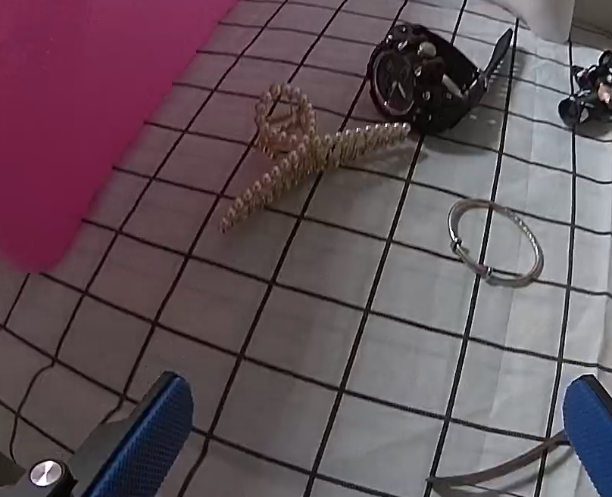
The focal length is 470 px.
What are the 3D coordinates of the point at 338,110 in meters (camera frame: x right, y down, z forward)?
(0.018, -0.085, 0.278)

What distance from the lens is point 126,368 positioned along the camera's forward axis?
0.675 feet

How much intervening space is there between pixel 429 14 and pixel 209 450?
0.34 metres

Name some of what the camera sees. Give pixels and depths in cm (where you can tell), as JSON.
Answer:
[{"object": "silver bangle", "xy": [496, 240]}, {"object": "thin dark hair tie", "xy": [491, 479]}, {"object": "black hair clip", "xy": [602, 93], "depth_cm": 25.5}, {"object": "pink box lid", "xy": [21, 66], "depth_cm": 16.1}, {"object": "black watch", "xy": [423, 81], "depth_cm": 22.8}]

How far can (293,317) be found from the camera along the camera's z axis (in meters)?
0.21

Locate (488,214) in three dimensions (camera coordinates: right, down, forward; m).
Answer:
(0.097, -0.018, 0.233)

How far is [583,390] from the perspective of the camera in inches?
3.56

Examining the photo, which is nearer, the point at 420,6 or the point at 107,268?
the point at 107,268

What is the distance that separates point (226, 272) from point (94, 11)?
0.490ft

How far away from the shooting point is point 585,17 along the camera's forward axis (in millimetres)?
324

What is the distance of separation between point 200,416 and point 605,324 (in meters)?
0.20

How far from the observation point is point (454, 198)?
0.24m

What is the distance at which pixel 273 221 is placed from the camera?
241mm

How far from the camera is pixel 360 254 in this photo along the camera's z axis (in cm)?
22.7

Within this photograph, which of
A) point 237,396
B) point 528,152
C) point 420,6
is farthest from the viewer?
point 420,6

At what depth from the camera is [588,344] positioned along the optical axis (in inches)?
7.42

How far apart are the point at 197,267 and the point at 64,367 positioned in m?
0.09

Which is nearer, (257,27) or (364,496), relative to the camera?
(364,496)
